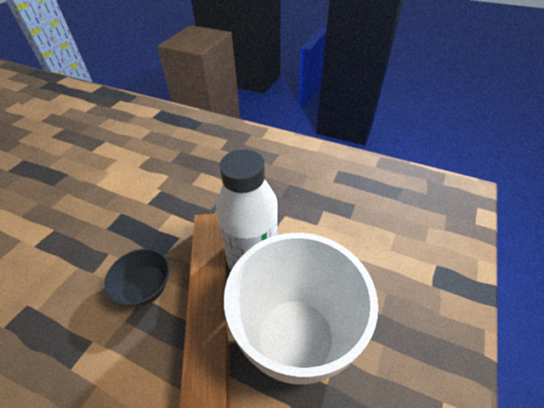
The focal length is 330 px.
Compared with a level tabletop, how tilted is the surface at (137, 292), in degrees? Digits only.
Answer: 0
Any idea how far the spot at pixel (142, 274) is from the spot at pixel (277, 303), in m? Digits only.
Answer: 0.129
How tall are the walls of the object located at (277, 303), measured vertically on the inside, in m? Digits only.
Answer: 0.072
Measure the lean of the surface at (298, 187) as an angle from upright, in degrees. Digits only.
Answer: 90
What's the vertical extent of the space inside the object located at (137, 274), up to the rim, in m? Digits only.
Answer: 0.017
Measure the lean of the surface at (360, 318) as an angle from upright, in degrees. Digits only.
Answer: 9
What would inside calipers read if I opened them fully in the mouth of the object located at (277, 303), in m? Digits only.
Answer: 0.090
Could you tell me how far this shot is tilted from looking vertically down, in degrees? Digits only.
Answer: 42
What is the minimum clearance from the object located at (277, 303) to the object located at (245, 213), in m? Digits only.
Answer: 0.005
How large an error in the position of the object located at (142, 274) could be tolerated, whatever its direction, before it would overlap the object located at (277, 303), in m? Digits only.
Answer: 0.074
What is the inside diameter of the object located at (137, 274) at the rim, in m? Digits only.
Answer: 0.052
